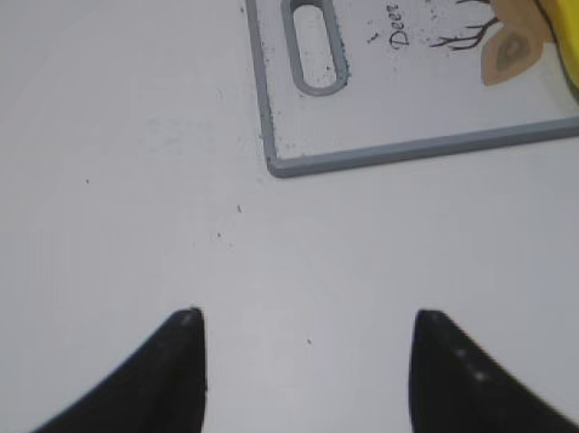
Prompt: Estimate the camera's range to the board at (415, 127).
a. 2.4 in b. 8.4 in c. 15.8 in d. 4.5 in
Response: c

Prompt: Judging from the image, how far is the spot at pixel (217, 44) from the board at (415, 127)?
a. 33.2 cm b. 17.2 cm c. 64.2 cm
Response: b

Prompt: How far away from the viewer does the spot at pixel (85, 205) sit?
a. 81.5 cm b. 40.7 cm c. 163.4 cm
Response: b

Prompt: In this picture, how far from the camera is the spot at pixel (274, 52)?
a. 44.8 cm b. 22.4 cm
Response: a

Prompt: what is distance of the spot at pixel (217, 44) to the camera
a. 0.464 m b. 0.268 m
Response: a

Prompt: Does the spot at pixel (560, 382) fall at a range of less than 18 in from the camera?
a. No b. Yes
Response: b

